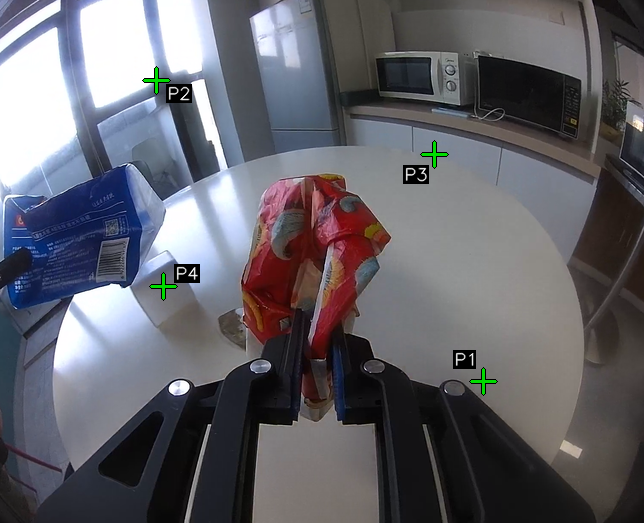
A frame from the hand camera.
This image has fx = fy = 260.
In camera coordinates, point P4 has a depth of two hundred twenty-four millimetres.
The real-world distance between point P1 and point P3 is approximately nine hundred ninety-nine millimetres.
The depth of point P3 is nine hundred thirty-eight millimetres.
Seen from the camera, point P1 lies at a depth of one hundred fifty-eight millimetres.
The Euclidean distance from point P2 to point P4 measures one thousand nine hundred sixty-five millimetres.
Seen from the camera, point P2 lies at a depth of one thousand two hundred sixty-two millimetres.
